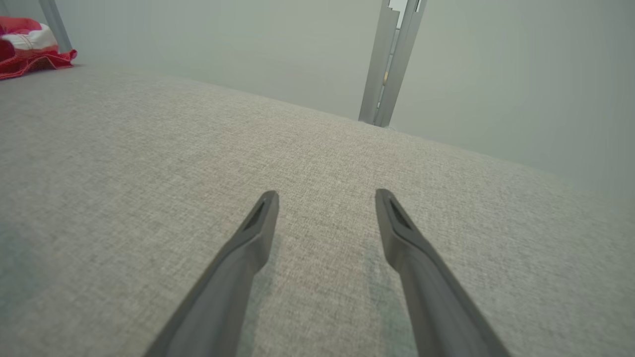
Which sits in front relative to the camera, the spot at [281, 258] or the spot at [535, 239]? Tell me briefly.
The spot at [281, 258].
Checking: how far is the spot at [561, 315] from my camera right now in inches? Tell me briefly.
About 4.0 inches from the camera.
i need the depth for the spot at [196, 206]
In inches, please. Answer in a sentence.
It's 5.0 inches away.
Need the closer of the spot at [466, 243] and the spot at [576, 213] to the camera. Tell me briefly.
The spot at [466, 243], by the look of it.
